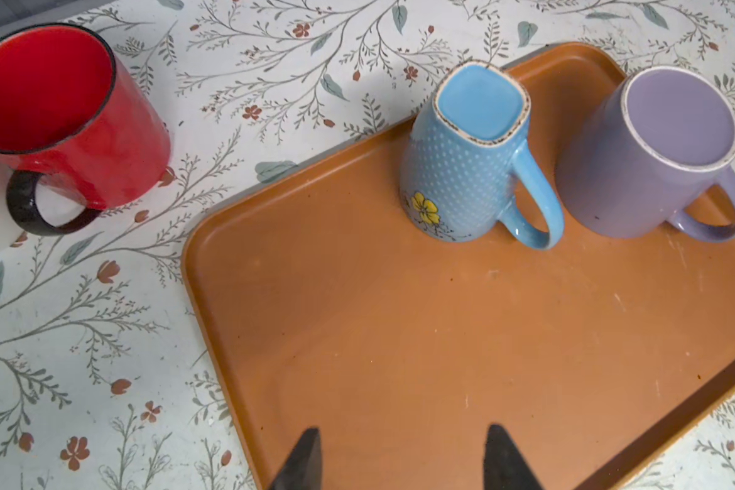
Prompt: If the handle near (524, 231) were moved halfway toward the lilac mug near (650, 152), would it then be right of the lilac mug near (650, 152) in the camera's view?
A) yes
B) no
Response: B

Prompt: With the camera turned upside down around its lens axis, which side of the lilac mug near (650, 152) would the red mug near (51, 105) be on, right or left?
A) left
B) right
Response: B

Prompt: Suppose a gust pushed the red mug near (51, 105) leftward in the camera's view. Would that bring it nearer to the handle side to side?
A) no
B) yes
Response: A

